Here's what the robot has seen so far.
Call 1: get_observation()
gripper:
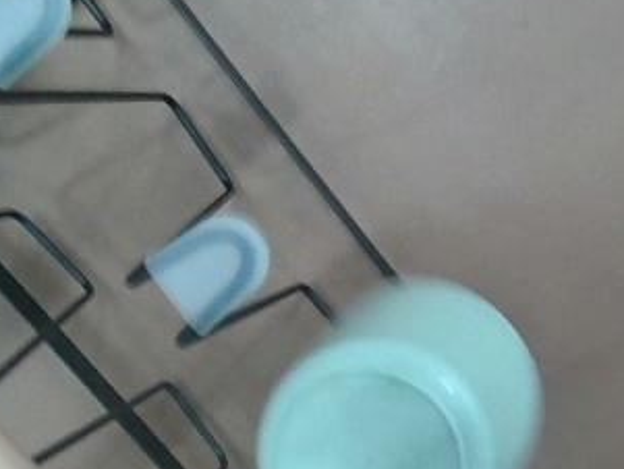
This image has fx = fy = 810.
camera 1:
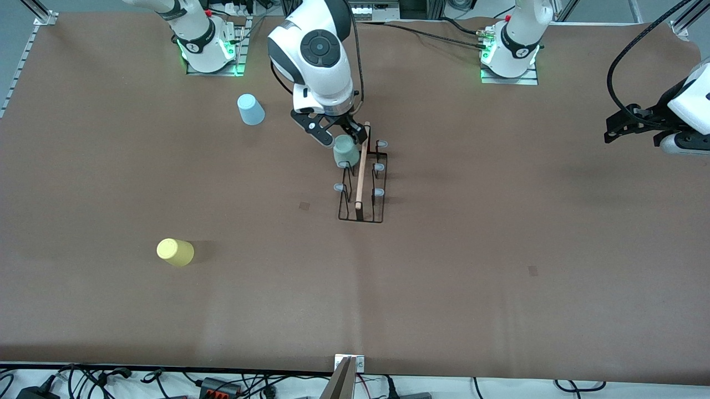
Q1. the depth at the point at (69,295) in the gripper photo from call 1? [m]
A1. 0.352 metres

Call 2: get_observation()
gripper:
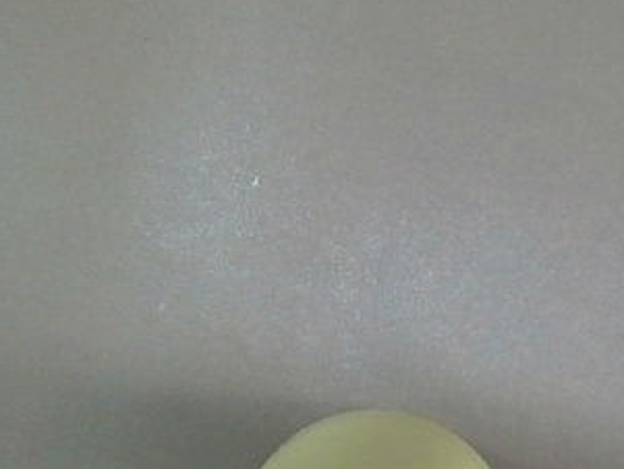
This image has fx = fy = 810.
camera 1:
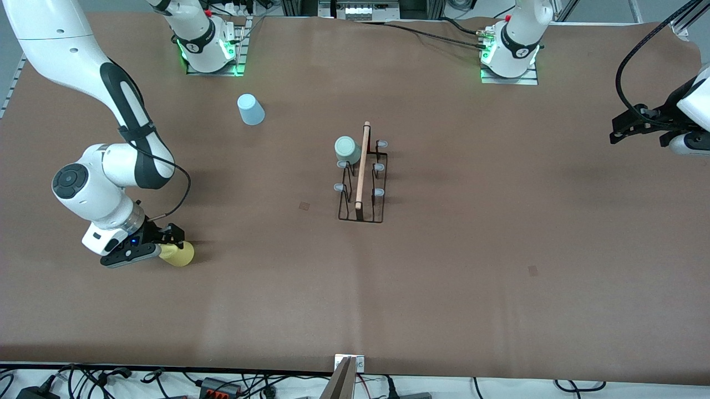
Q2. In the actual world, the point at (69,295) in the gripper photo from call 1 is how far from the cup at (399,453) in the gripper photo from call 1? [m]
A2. 0.199 metres

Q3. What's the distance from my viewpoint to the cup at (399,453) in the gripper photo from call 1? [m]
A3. 0.197 metres

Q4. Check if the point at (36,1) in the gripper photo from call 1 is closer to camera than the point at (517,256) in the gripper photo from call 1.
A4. yes

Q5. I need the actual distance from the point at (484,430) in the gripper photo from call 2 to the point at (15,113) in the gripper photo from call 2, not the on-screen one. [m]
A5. 0.157 metres

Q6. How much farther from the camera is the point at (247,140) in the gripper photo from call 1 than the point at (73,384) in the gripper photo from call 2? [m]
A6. 0.104 metres

